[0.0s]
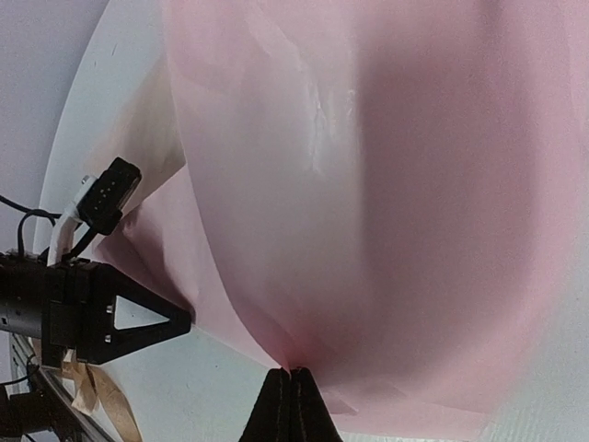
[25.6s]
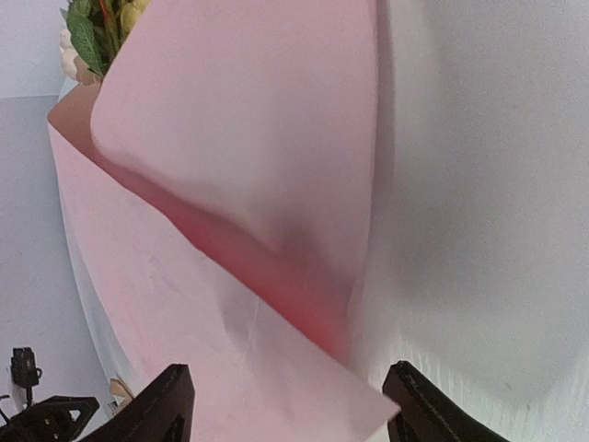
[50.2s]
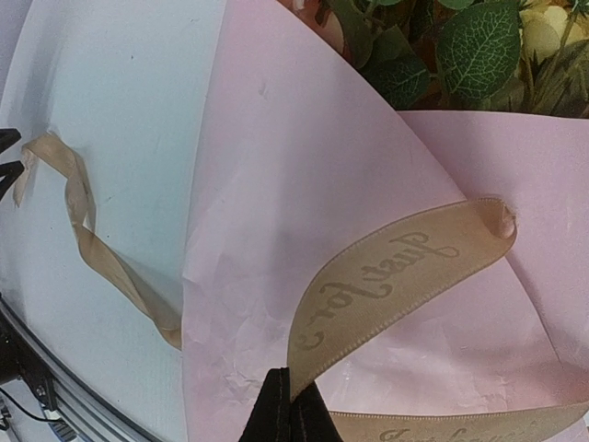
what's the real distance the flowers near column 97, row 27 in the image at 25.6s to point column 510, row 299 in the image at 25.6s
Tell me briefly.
Roughly 21.5 centimetres in a straight line.
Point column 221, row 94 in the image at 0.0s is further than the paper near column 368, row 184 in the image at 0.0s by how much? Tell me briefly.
That's about 6.4 centimetres.
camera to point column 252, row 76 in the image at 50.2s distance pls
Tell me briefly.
I'd say 12.6 centimetres.
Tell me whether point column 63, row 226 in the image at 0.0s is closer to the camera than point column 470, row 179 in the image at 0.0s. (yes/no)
no
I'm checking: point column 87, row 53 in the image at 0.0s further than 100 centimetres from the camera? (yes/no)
no
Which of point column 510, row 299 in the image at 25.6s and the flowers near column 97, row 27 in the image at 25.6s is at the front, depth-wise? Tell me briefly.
Closer: point column 510, row 299 in the image at 25.6s
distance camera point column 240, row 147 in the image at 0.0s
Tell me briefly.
Depth: 22.7 centimetres.
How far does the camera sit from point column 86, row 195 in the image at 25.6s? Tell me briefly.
It's about 16.3 centimetres away.
